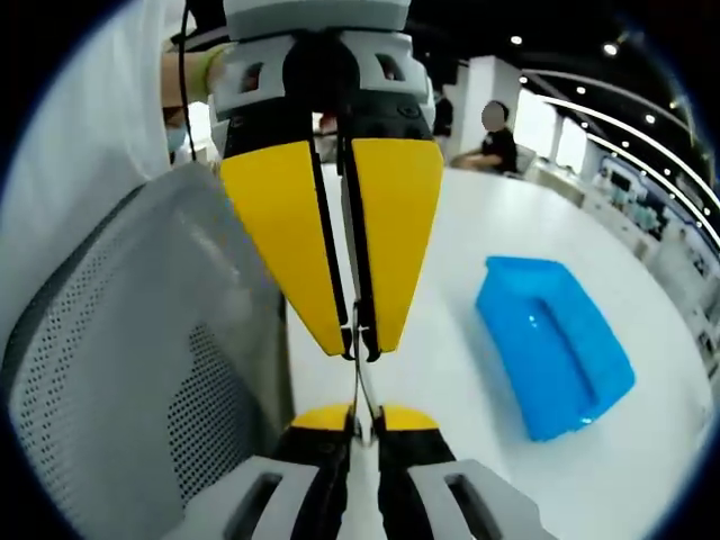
Give me the depth of the spot at pixel <480, 388>.
approx. 6.3 inches
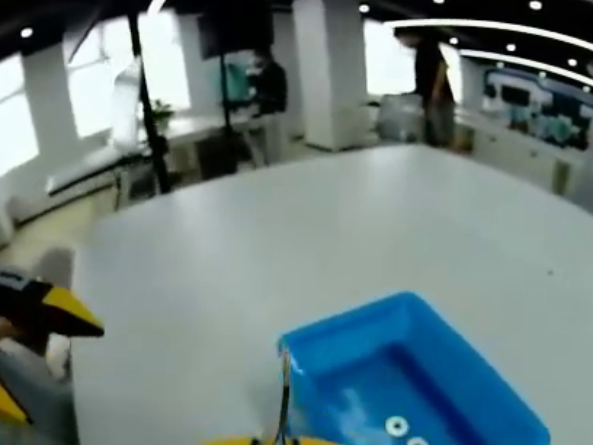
Give me the depth of the spot at pixel <528, 375>.
approx. 8.0 inches
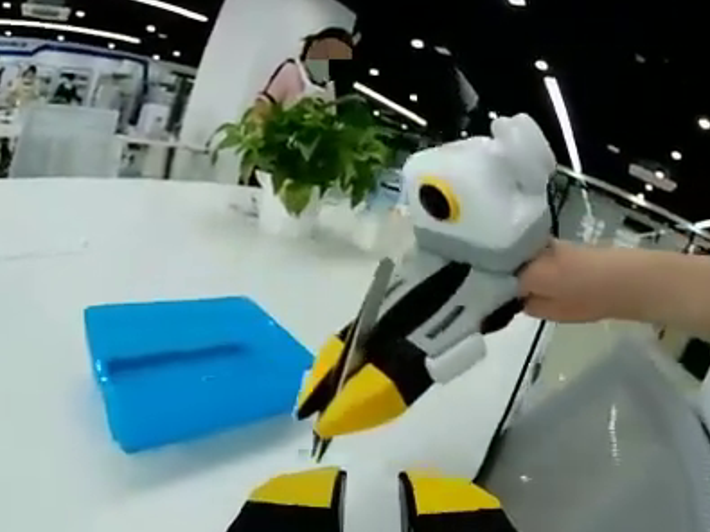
Give me the depth of the spot at pixel <541, 475>.
approx. 10.3 inches
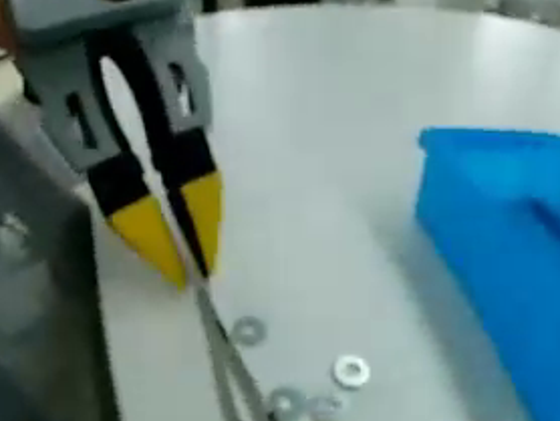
Give me the depth of the spot at pixel <131, 154>.
approx. 7.1 inches
